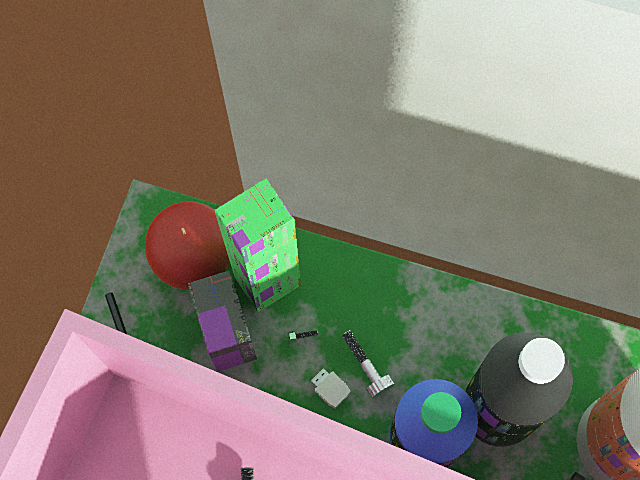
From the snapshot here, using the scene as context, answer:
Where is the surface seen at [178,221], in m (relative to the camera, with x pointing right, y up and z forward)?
(-0.122, 0.016, 0.966)

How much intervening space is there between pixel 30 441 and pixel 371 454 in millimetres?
256

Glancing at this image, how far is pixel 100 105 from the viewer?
1.792 m

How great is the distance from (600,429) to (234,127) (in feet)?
2.377

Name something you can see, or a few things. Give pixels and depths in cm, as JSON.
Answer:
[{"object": "box", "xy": [222, 321], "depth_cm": 93.0}]

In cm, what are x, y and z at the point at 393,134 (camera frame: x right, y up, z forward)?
(8.7, 12.4, 132.3)

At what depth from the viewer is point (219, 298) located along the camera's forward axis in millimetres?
936

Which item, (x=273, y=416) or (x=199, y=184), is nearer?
(x=273, y=416)

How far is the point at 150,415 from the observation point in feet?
3.227

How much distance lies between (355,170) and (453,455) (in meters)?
0.648

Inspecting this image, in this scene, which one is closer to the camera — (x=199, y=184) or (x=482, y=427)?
(x=482, y=427)

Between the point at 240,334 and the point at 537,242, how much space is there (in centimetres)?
69.0

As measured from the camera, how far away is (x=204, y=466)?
0.970 m

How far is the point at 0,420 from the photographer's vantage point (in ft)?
5.380

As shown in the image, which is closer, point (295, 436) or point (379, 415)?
point (295, 436)

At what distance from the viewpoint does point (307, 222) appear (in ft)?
5.670

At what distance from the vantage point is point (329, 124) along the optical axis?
1354 millimetres

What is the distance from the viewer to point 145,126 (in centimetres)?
178.0
